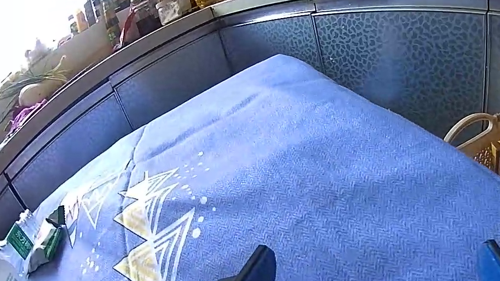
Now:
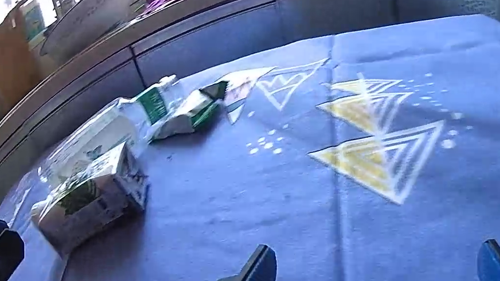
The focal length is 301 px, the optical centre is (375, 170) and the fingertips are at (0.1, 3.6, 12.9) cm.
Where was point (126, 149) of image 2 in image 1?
out of view
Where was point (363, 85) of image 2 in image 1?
[146, 186]
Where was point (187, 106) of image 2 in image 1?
[41, 238]
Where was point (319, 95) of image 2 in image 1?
[115, 206]
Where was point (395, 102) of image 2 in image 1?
[159, 201]
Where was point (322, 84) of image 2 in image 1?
[119, 193]
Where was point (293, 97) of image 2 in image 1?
[101, 213]
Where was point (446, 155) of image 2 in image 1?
[195, 245]
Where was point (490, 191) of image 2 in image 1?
[230, 272]
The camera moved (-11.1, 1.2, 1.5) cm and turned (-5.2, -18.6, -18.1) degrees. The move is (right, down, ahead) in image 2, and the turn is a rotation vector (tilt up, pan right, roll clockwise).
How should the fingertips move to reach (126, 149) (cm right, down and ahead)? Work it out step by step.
Same point in image 1: out of view, so can't triangulate
Depth by eye ≈ 18.3 cm
Right of the camera ≈ -20.4 cm
Down from the camera ≈ -1.7 cm
Offset = (right, down, depth) − fingertips = (-20.4, -1.7, 18.3) − (0.1, 3.6, 12.9) = (-20.5, -5.3, 5.4) cm
Would the fingertips close on that exact spot? no
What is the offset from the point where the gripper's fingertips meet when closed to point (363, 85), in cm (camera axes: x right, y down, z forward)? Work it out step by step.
Same point in image 1: (146, 186)
Lens distortion: too large to triangulate
Depth by eye ≈ 25.3 cm
Right of the camera ≈ -1.0 cm
Down from the camera ≈ -7.3 cm
Offset = (right, down, depth) − fingertips = (-1.0, -7.3, 25.3) − (0.1, 3.6, 12.9) = (-1.1, -10.9, 12.4) cm
Would the fingertips close on that exact spot? no
